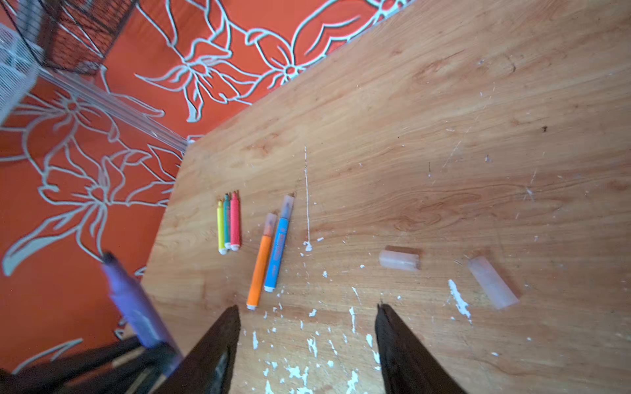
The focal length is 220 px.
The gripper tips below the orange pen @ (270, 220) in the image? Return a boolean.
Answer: True.
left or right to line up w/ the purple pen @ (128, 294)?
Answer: Going by the photo, left.
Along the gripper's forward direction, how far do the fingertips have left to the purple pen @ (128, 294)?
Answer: 0.036 m from the fingertips.
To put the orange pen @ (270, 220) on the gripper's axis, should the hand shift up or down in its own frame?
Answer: Move the gripper down.
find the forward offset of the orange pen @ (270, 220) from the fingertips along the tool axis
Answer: Estimated 0.239 m.
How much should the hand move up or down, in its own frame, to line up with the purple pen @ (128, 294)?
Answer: Move 0.030 m down.
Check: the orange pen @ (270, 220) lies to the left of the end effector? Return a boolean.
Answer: True
